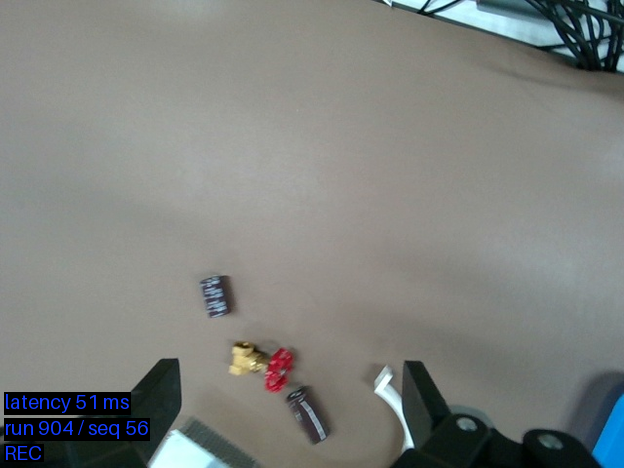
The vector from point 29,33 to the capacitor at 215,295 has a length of 415 mm.
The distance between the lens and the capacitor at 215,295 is 452 mm.
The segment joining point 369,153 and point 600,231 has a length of 278 mm.
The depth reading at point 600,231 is 427 mm.
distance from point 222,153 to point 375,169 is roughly 188 mm
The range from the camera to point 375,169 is 448 mm.
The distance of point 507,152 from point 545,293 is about 170 mm.
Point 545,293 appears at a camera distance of 437 mm.
